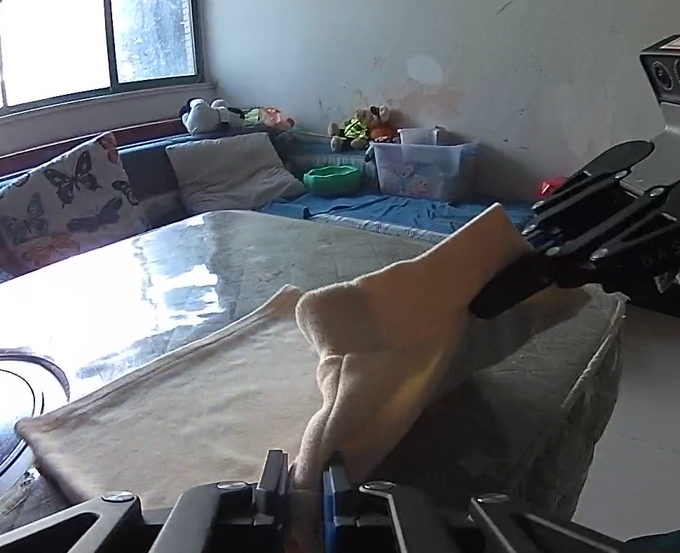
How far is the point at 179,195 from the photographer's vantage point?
2.364 meters

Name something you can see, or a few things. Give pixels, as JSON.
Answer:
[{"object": "cream cloth garment", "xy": [189, 405]}]

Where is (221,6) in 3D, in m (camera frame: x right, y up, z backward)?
(-0.735, 1.797, -3.041)

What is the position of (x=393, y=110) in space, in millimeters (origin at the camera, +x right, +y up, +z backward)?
(278, 845, -2548)

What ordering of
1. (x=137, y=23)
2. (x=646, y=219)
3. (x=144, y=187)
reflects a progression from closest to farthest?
(x=646, y=219) → (x=144, y=187) → (x=137, y=23)

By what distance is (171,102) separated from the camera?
3.107 metres

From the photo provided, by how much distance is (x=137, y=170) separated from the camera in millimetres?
2210

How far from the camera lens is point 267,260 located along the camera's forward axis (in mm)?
645

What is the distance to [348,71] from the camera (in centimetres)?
264.1

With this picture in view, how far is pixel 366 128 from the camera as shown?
2.545m

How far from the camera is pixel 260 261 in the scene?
2.120 feet

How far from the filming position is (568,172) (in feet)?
6.819

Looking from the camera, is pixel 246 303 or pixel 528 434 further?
pixel 246 303

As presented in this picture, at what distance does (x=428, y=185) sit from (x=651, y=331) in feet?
3.834

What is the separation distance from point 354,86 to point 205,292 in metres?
2.347

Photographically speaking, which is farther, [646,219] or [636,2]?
[636,2]

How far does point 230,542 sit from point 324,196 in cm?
235.8

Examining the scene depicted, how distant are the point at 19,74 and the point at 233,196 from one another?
1.542 m
